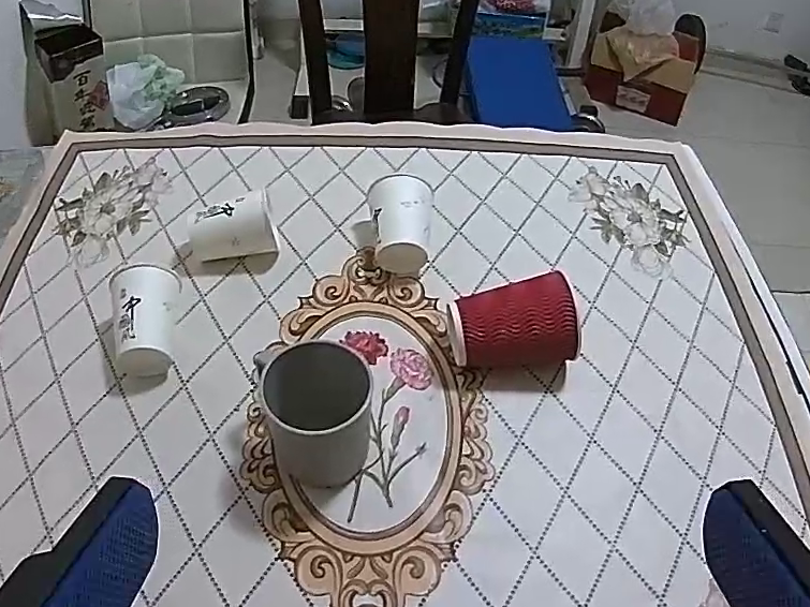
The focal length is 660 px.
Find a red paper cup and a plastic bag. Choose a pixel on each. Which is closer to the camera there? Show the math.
Red paper cup: pixel (526, 324), depth ≈ 58.1 cm
Plastic bag: pixel (144, 82), depth ≈ 132.3 cm
Comparison: 58.1 < 132.3
Closer to the camera: red paper cup
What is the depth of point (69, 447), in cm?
52.8
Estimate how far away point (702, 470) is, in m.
0.564
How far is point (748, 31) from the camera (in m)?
2.608
